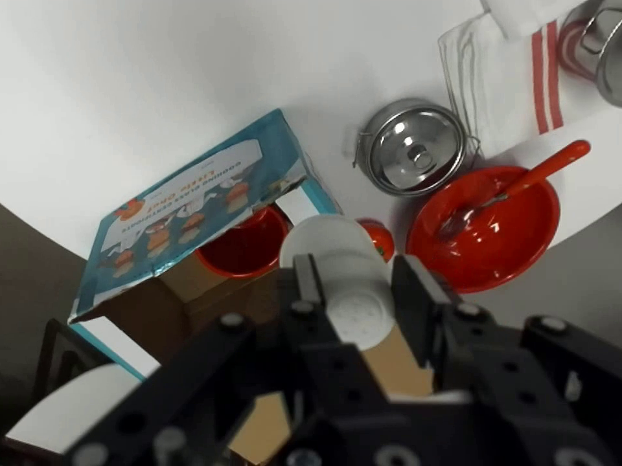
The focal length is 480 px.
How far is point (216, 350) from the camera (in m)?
0.108
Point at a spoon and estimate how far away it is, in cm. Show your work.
Location: (553, 164)
Edges: (436, 236), (585, 141)
Size in pixels = sqrt((585 - 436)**2 + (236 - 141)**2) = 177 px
Physical size ~ 16.7 cm
Depth = focal length * physical size / size in pixels = 480 * 16.7 / 177 = 45.3 cm
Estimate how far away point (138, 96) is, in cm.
45.3
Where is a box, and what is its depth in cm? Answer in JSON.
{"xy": [182, 207], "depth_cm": 43.5}
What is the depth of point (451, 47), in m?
0.445
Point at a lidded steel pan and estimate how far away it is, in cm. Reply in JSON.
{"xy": [415, 152], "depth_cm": 46.8}
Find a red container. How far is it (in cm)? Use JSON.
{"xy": [250, 246], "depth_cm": 53.2}
